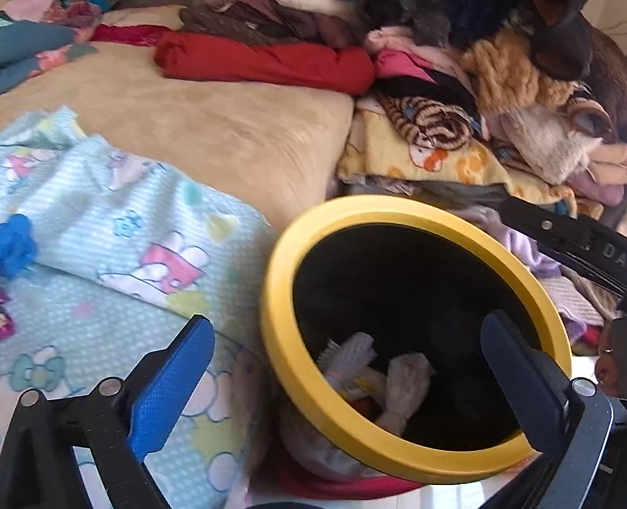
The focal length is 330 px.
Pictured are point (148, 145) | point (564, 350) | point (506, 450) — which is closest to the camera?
point (506, 450)

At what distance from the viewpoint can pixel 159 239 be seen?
0.237m

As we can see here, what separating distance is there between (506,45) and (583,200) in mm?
498

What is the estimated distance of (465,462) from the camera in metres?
0.140

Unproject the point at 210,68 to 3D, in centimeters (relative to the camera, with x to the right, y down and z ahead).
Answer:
(-22.7, -38.6, 59.0)

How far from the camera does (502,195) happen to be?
72.3cm

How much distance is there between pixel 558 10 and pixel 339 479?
0.893m

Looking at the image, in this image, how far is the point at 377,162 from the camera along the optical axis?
2.401 feet

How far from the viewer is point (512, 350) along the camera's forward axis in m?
0.084

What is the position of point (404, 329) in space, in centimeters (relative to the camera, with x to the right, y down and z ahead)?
(11.3, 9.6, 39.9)

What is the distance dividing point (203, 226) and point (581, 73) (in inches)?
31.29

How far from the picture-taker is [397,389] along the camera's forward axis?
38.1cm

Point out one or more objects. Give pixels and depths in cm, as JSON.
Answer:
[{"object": "beige bed cover", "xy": [195, 125], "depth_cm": 43.9}]

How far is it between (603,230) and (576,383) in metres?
0.095

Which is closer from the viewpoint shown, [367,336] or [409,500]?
[367,336]

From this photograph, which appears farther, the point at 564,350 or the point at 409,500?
the point at 409,500

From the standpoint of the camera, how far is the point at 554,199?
695 mm

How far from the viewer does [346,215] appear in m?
0.298
